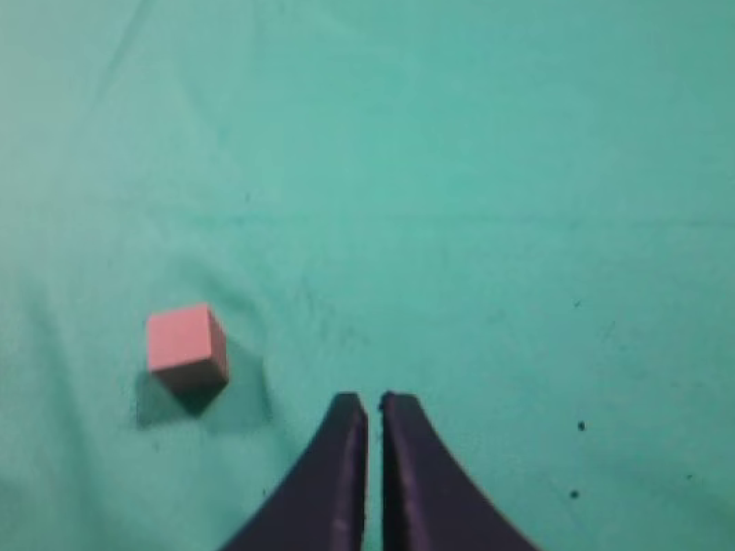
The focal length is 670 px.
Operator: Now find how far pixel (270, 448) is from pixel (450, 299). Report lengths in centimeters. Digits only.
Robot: 11.6
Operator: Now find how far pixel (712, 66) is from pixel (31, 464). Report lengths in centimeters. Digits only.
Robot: 44.0
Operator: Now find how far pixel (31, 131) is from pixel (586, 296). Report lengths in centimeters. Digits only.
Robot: 35.7
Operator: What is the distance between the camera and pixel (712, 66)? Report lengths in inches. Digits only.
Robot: 16.4
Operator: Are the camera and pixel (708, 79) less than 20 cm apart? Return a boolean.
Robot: False
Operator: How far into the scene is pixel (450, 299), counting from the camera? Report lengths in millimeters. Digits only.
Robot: 352
